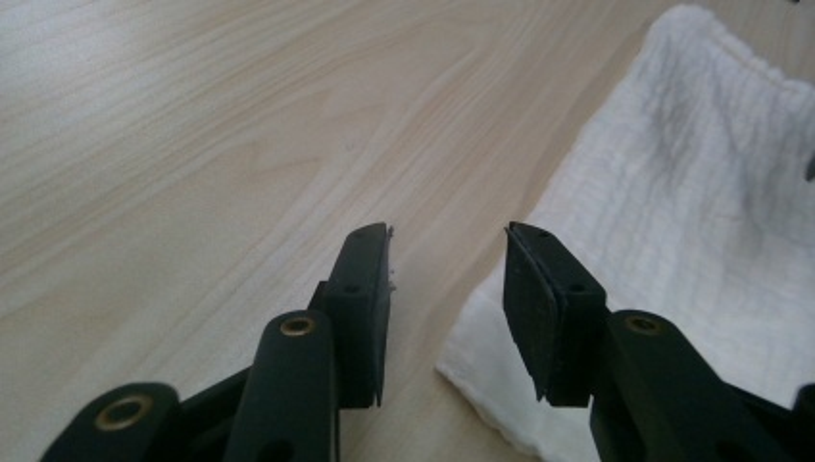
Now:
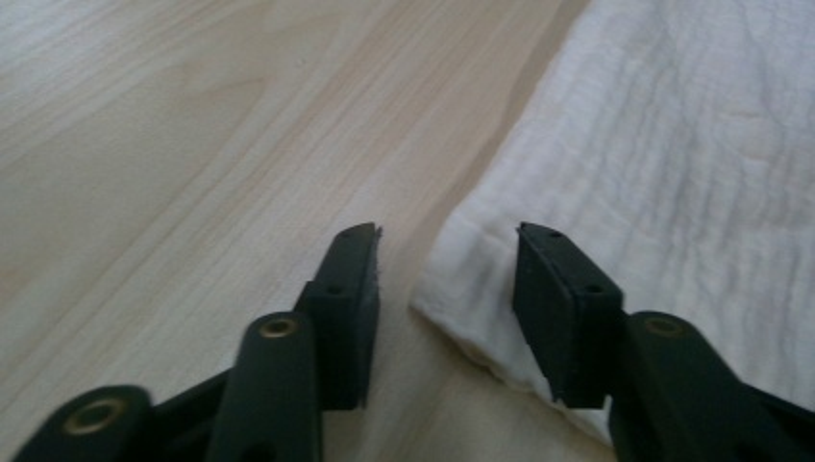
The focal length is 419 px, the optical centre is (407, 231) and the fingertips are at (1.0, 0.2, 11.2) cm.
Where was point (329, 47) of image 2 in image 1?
[375, 134]
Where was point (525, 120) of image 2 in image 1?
[539, 211]
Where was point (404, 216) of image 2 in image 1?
[432, 289]
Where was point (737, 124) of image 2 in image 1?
[722, 225]
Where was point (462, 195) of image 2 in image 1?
[482, 274]
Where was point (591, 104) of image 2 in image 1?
[595, 203]
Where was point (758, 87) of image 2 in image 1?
[741, 193]
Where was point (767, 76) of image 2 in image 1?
[749, 183]
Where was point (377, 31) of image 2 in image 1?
[416, 122]
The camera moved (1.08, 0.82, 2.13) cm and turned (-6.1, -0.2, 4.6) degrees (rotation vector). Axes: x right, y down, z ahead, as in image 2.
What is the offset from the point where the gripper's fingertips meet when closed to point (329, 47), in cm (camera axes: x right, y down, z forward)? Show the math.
Match in image 1: (375, 134)
Lens distortion: small
Without the rotation = (375, 134) rotated by (6.1, 0.2, -4.6) degrees = (366, 89)
Parallax in y = 89 − 47 = 42 px
Pixels from centre = 89 − 231 = -142 px
Depth = (focal length × move down − pixels from centre × move ahead) / parallax = (419 × 0.82 − (-142) × 2.13) / 42 = (343.58 − (-302.46)) / 42 = 646.04 / 42 = 15.4 cm
Right of the camera = (x − centre x) × depth / focal length = (329 − 407) × 15.4 / 419 = -2.9 cm
Down from the camera = (y − centre y) × depth / focal length = (47 − 231) × 15.4 / 419 = -6.8 cm
Offset = (right, down, depth) − fingertips = (-2.9, -6.8, 15.4) − (1.0, 0.2, 11.2) = (-3.9, -7.0, 4.2) cm
Between the fingers? no
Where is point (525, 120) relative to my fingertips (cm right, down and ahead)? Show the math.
Match in image 1: (539, 211)
Lens distortion: small
Without the rotation = (539, 211) rotated by (6.1, 0.2, -4.6) degrees = (538, 155)
Parallax in y = 155 − 120 = 35 px
Pixels from centre = 155 − 231 = -76 px
Depth = (focal length × move down − pixels from centre × move ahead) / parallax = (419 × 0.82 − (-76) × 2.13) / 35 = (343.58 − (-161.88)) / 35 = 505.46 / 35 = 14.4 cm
Right of the camera = (x − centre x) × depth / focal length = (525 − 407) × 14.4 / 419 = 4.1 cm
Down from the camera = (y − centre y) × depth / focal length = (120 − 231) × 14.4 / 419 = -3.8 cm
Offset = (right, down, depth) − fingertips = (4.1, -3.8, 14.4) − (1.0, 0.2, 11.2) = (3.1, -4.0, 3.2) cm
Between the fingers? no
